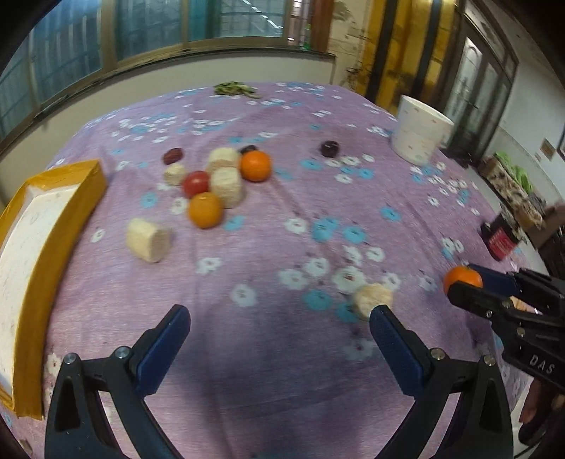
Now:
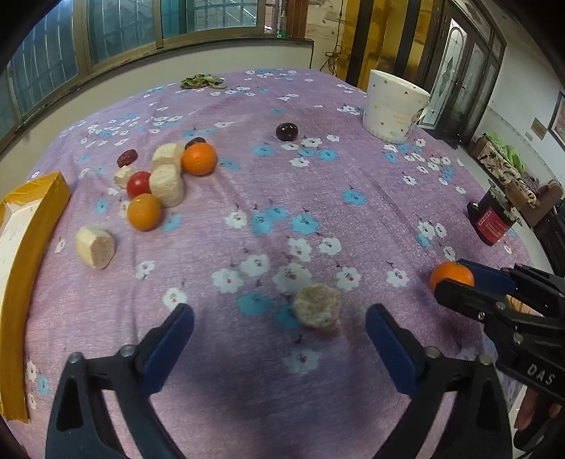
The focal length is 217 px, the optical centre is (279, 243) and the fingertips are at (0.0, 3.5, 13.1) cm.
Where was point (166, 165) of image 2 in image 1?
[227, 168]
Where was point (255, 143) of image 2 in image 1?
[301, 157]
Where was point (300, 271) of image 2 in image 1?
[356, 273]
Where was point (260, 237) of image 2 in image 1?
[320, 243]
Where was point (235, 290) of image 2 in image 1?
[301, 288]
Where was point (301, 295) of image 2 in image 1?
[362, 293]
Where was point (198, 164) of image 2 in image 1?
[257, 171]
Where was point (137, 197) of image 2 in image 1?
[200, 195]
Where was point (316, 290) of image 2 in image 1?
[374, 289]
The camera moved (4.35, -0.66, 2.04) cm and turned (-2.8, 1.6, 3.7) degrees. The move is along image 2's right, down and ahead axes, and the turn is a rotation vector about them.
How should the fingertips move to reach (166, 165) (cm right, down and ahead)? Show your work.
Match in image 1: (227, 168)
Lens distortion: too large to triangulate
Estimated depth ~ 17.0 cm
Right of the camera ~ -10.2 cm
Down from the camera ~ -7.1 cm
Offset = (right, down, depth) - fingertips = (-10.2, -7.1, 17.0) - (0.0, 3.5, 13.1) = (-10.2, -10.6, 3.9) cm
If I closed now, would that point be between the fingertips? no
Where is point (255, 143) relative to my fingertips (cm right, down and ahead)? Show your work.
Match in image 1: (301, 157)
Lens distortion: too large to triangulate
Estimated depth ~ 24.2 cm
Right of the camera ~ -2.9 cm
Down from the camera ~ -12.0 cm
Offset = (right, down, depth) - fingertips = (-2.9, -12.0, 24.2) - (0.0, 3.5, 13.1) = (-2.9, -15.5, 11.1) cm
If I closed now, would that point be between the fingertips? no
